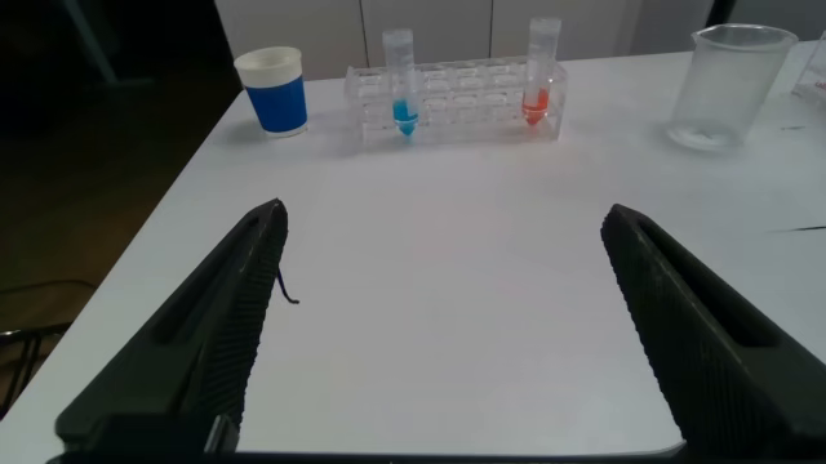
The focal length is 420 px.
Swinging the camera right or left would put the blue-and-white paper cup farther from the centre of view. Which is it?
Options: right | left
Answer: right
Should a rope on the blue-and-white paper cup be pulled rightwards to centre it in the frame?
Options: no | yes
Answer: yes
